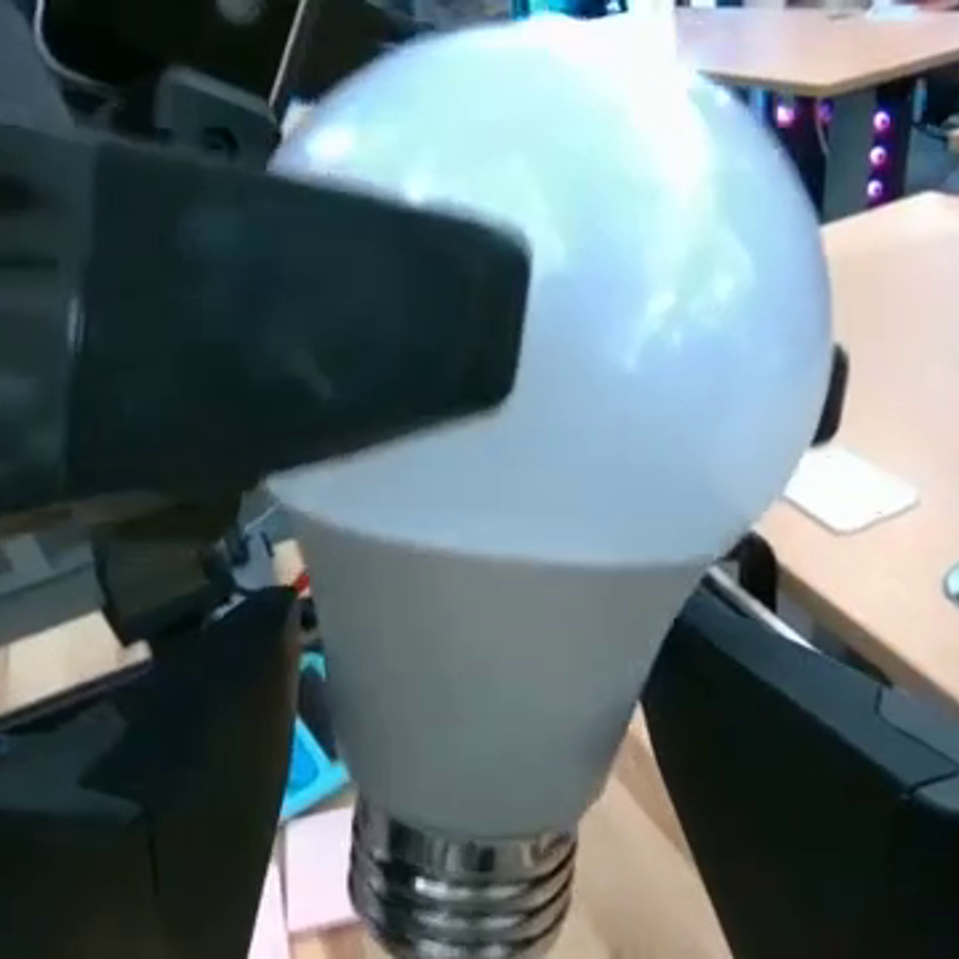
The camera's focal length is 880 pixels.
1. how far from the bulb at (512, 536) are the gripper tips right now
About 1.7 inches.
